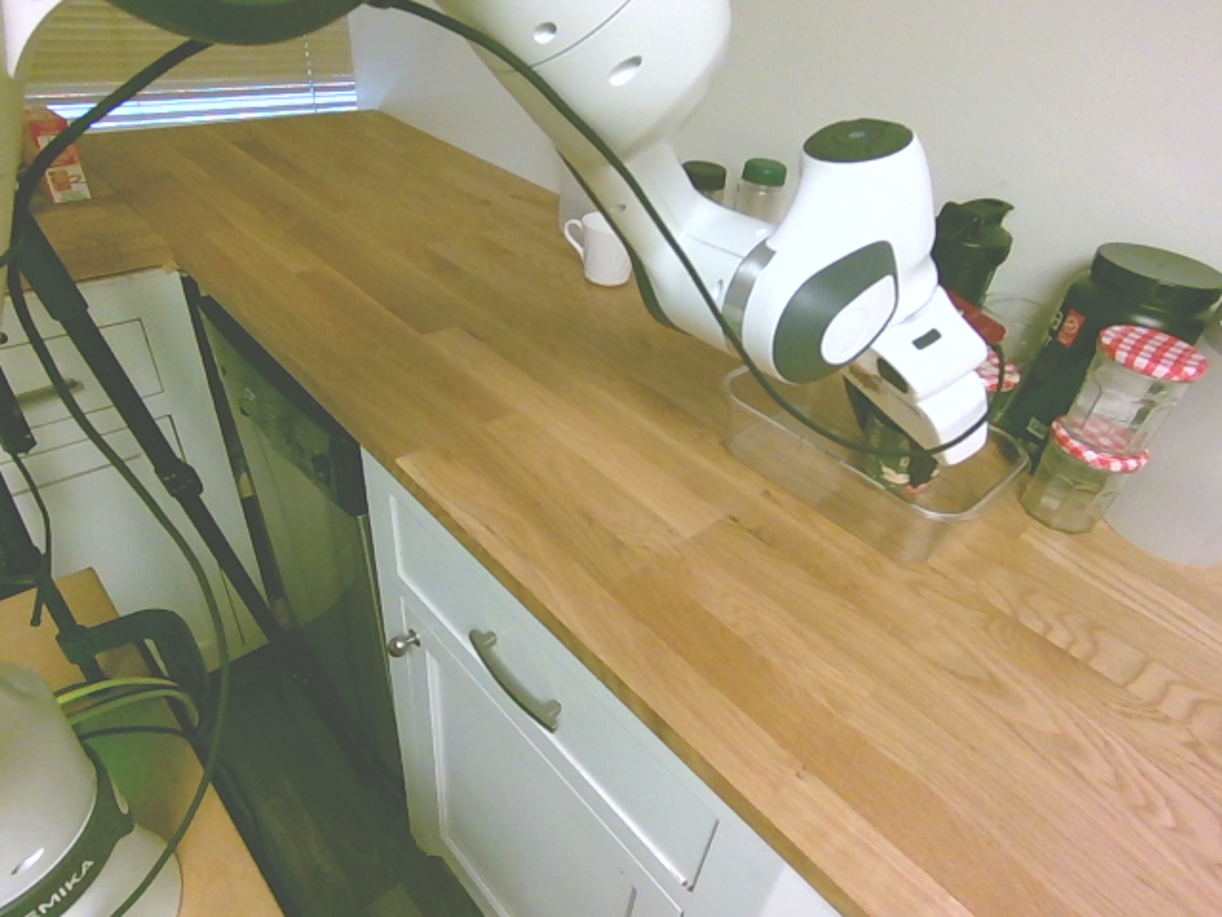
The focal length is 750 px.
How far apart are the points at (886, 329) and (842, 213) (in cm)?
11.5
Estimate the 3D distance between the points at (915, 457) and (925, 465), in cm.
1.7
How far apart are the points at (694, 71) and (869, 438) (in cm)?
49.2
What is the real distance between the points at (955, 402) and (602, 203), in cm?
29.2
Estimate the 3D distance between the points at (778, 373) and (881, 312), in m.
0.078
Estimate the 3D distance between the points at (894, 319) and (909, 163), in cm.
11.4
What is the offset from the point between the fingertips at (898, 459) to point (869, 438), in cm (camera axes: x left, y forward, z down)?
2.2, 1.6, -2.1
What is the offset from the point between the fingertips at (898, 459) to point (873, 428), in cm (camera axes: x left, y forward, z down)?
2.1, 0.8, -3.0
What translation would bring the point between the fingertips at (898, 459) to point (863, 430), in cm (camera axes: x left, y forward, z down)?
3.0, 1.0, -2.8
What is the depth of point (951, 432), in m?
0.558
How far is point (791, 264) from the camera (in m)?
0.469
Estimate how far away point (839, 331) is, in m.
0.482
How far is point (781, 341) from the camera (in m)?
0.475
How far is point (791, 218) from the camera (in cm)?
47.9
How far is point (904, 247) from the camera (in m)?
0.495
